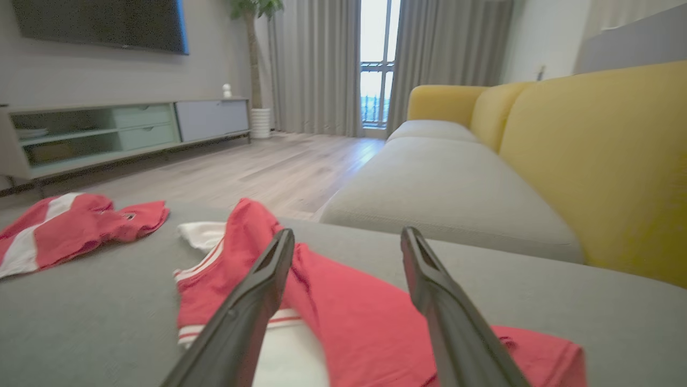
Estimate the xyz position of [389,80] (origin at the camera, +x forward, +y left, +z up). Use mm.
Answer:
(3456, -607, 1759)

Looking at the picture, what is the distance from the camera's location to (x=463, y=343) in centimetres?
6.0

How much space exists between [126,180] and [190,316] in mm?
2092

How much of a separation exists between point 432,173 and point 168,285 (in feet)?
2.243

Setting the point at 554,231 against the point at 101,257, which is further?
the point at 554,231

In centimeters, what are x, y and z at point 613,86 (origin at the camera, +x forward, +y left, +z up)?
(56.0, -60.4, 28.8)

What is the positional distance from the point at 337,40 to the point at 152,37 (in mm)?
2107

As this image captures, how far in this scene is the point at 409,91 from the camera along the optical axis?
10.814ft

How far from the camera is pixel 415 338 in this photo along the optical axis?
20.1 centimetres

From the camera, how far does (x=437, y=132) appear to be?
1.699 meters

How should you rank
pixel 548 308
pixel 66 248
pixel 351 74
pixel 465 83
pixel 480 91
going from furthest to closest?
pixel 351 74, pixel 465 83, pixel 480 91, pixel 66 248, pixel 548 308

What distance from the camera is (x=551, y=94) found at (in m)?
0.872

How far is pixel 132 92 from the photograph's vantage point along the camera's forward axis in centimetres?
207.2

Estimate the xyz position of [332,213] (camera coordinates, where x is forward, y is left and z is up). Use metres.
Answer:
(0.617, 0.026, 0.003)

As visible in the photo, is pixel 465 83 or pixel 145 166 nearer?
pixel 145 166

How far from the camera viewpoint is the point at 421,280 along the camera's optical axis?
0.266 feet

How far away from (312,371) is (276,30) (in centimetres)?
427.2

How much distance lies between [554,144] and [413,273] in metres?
0.925

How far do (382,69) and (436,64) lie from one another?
69.3cm

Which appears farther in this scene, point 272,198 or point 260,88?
point 260,88

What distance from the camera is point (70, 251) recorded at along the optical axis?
1.044ft

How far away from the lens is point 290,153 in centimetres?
263.2

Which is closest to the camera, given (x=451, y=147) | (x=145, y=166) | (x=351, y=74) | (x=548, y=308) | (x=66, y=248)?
(x=548, y=308)
